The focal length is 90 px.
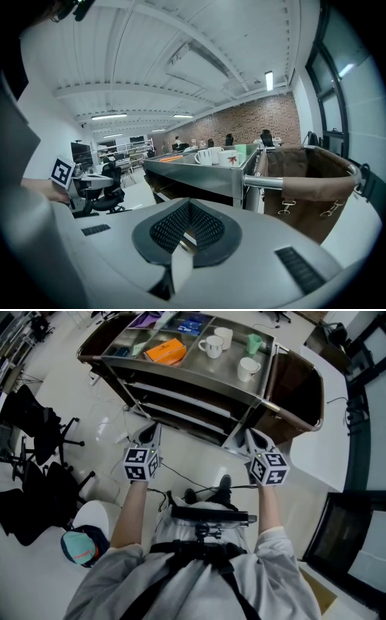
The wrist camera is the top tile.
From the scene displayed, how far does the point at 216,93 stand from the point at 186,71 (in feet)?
7.16

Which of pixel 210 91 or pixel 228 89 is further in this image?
pixel 210 91

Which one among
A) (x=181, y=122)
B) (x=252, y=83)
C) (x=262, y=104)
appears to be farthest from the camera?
(x=181, y=122)

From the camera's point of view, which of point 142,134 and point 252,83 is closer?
point 252,83

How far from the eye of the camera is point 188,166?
0.29 m

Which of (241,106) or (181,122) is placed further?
(181,122)

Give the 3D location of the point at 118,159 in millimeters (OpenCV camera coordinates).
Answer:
(-4120, 331, 4512)

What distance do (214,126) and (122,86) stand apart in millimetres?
4182

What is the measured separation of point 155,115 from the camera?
397.7cm

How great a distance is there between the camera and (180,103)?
3.64 metres

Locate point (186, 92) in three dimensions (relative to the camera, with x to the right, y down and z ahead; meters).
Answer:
(-0.151, -2.189, 2.907)

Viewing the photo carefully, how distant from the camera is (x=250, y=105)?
3.16 m

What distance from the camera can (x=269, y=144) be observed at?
2.19 metres

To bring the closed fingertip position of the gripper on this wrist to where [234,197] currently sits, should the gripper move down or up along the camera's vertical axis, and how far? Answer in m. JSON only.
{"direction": "down", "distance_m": 0.053}

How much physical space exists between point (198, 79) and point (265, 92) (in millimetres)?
2883

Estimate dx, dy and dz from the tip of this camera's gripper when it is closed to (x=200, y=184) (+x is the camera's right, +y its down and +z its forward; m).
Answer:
(0.040, 0.039, 0.165)

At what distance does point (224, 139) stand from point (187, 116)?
2.24 meters

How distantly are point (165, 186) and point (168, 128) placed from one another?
208.76 inches

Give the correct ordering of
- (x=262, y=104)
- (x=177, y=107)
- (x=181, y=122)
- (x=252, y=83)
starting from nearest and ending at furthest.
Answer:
(x=252, y=83), (x=262, y=104), (x=177, y=107), (x=181, y=122)

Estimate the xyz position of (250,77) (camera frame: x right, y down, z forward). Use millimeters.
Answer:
(1919, -2458, 2111)

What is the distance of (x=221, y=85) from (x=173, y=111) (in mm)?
2943

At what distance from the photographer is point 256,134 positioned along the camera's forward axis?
3.30m

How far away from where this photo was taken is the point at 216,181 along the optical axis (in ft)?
0.75

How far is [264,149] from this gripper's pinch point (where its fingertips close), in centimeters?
54.4

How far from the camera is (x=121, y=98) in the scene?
7.091 ft

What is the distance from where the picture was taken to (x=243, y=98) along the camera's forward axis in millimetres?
3226

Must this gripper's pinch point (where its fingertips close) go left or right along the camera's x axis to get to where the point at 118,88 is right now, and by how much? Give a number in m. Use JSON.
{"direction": "left", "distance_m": 1.713}
